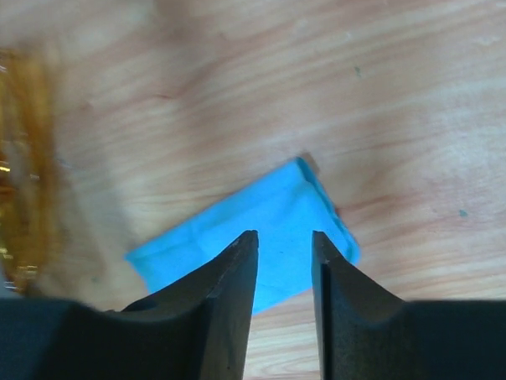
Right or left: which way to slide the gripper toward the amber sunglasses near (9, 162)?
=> left
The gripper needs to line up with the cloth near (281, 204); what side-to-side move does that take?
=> 0.003 m left
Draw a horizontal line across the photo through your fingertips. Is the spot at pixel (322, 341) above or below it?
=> below
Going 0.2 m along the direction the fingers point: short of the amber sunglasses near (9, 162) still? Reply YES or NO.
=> NO
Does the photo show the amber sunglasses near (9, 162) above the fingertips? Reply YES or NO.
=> YES
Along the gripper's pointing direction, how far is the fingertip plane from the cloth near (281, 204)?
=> 0.037 m
